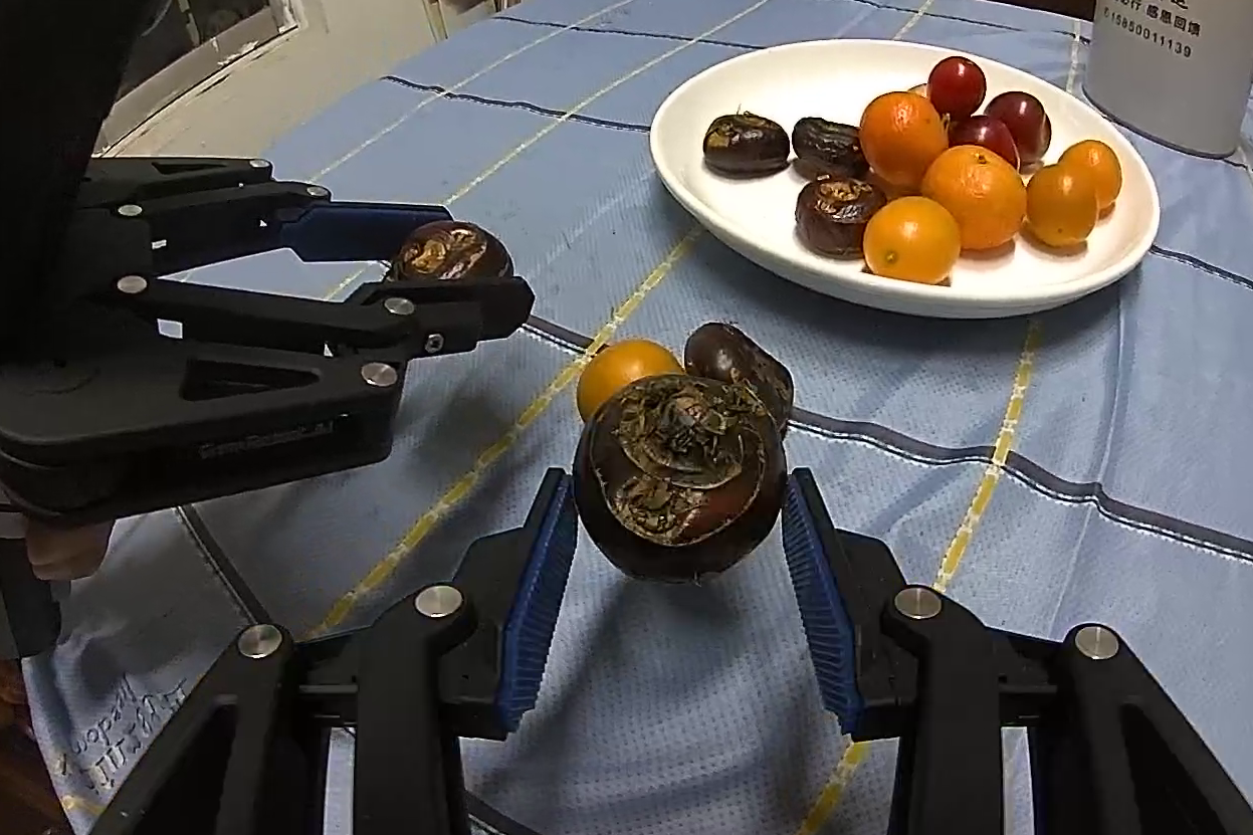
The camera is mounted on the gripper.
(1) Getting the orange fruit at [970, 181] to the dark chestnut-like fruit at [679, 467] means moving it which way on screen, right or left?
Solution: Left
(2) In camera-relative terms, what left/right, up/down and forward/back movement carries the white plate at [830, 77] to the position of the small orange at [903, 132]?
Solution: 0 inches to the right, then 3 inches down, then 5 inches back
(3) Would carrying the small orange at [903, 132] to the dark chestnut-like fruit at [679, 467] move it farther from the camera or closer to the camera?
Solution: Closer
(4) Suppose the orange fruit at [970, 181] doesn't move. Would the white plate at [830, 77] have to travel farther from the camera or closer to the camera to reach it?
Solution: Closer
